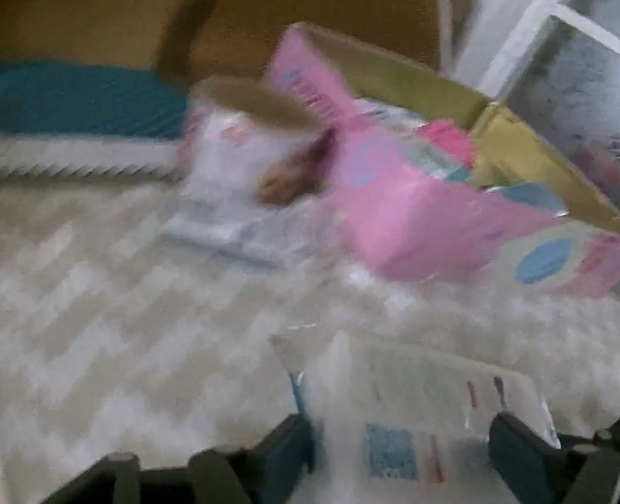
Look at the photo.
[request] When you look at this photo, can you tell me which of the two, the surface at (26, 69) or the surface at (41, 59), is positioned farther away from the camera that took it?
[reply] the surface at (41, 59)
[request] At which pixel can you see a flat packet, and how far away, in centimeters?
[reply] (232, 234), 24.3cm
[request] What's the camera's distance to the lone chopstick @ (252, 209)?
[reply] lone chopstick not visible
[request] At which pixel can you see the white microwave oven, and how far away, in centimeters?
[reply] not in this picture
